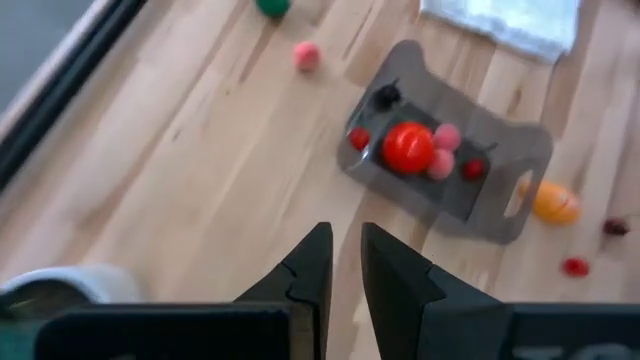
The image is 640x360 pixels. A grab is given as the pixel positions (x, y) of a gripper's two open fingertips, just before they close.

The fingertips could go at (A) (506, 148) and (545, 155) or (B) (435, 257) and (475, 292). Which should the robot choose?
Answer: A

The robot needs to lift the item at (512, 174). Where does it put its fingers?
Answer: [[413, 229], [430, 187]]

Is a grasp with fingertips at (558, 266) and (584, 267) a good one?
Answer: Yes

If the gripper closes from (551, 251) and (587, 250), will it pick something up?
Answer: No

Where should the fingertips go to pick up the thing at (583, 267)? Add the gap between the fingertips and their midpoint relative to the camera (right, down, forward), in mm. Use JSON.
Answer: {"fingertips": [[551, 265], [590, 273]], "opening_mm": 56, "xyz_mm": [307, 106, 394]}

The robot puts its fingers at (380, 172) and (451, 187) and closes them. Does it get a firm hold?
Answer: No

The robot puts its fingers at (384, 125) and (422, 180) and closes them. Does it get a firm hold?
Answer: Yes

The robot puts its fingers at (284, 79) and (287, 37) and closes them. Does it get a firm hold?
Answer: No

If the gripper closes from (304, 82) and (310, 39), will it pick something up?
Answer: Yes

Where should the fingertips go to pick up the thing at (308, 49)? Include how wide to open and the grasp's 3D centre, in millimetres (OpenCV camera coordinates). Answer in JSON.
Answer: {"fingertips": [[305, 81], [306, 40]], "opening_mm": 54, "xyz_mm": [-19, -145, 382]}

